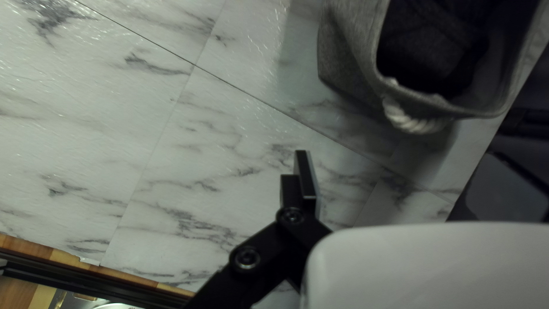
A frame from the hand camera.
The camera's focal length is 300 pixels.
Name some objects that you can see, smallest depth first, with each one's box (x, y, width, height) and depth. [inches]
gray fabric basket: [318, 0, 231, 134], 12.0 in
dark cloth: [377, 0, 123, 98], 12.9 in

